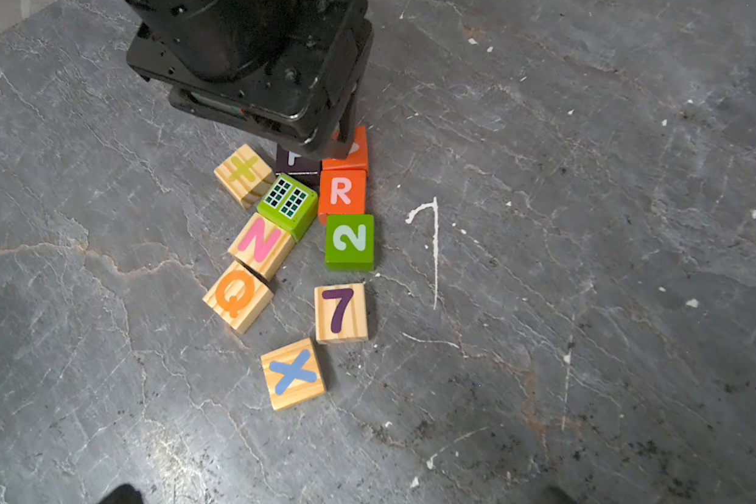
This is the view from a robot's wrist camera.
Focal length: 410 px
> From this photo, how wide is the green cube at <350, 228>? I need it in cm. No need to be exact.
3cm
> Looking at the picture, what's the actual width of the orange block at <343, 185>? I need it in cm. No need to be exact.
3cm
